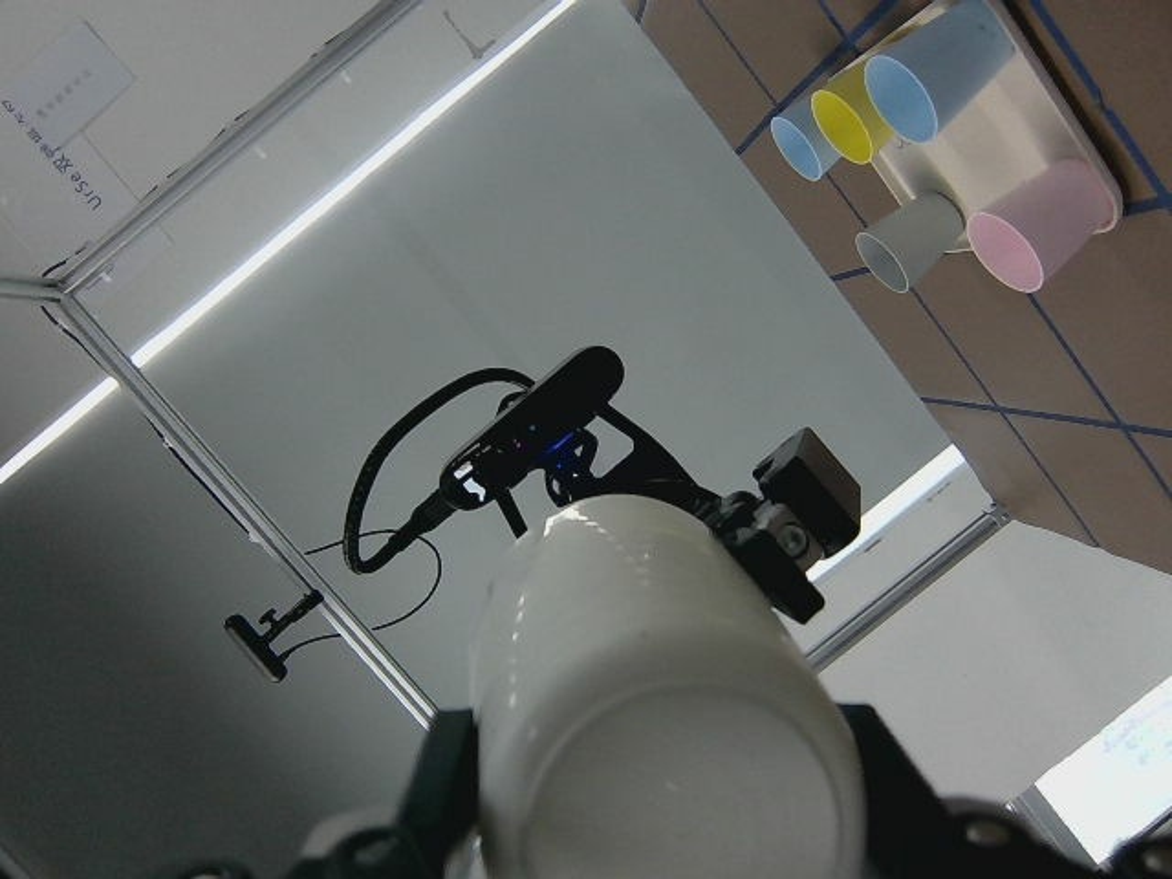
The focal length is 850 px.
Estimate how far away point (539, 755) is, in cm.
12.2
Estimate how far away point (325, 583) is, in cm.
132.6
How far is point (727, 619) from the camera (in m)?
0.134
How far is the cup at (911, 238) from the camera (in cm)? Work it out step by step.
Actual size ≈ 10.0 cm
Edge pixels: (872, 270), (952, 206)
Size in the image = √((952 - 872)² + (270 - 206)²) = 102 px
Distance = focal length · actual size / size in the image = 850 · 10.0 / 102 = 83.3 cm
